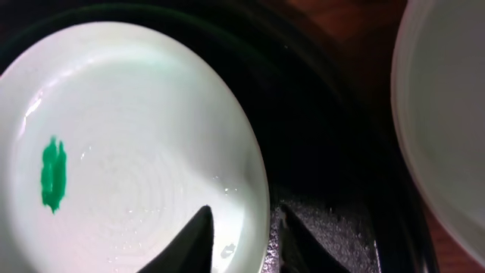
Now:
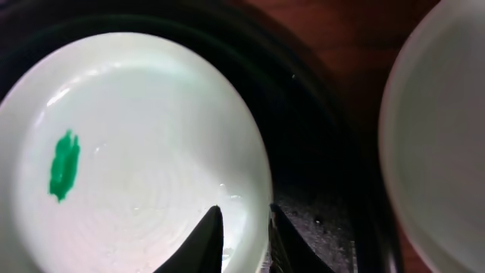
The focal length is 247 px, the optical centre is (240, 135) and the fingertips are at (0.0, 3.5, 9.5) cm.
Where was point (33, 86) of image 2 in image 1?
[9, 93]
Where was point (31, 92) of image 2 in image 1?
[8, 99]
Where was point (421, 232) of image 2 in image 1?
[453, 211]
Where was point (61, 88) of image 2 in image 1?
[38, 93]
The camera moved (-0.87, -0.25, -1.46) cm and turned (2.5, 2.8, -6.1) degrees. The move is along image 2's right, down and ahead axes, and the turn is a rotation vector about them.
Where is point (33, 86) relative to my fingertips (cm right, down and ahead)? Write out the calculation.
Match in image 1: (9, 93)
Lens distortion: small
Corrected for the turn = (9, 93) rotated by (-2.5, -2.8, 6.1) degrees = (-7, 76)
Shift in x = -7 - 33 = -40 px
Pixels from centre = -7 - 240 = -247 px
Depth = (focal length * move right - pixels from centre * move ahead) / shift = (247 * (-0.87) - (-247) * (-1.46)) / (-40) = (-214.89 - 360.62) / (-40) = -575.51 / (-40) = 14.4 cm
Right of the camera = (x - centre x) * depth / focal length = (33 - 240) * 14.4 / 247 = -12.1 cm
Down from the camera = (y - centre y) * depth / focal length = (86 - 135) * 14.4 / 247 = -2.9 cm
From the fingertips = (right, down, depth) - fingertips = (-12.1, -2.9, 14.4) - (0.0, 3.5, 9.5) = (-12.1, -6.4, 4.9) cm
Between the fingers? no
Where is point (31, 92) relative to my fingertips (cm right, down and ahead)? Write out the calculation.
Match in image 1: (8, 99)
Lens distortion: small
Corrected for the turn = (8, 99) rotated by (-2.5, -2.8, 6.1) degrees = (-9, 82)
Shift in x = -9 - 31 = -40 px
Pixels from centre = -9 - 240 = -249 px
Depth = (focal length * move right - pixels from centre * move ahead) / shift = (247 * (-0.87) - (-249) * (-1.46)) / (-40) = (-214.89 - 363.54) / (-40) = -578.43 / (-40) = 14.5 cm
Right of the camera ~ -12.4 cm
Down from the camera ~ -2.6 cm
From the fingertips = (right, down, depth) - fingertips = (-12.4, -2.6, 14.5) - (0.0, 3.5, 9.5) = (-12.4, -6.1, 5.0) cm
Between the fingers? no
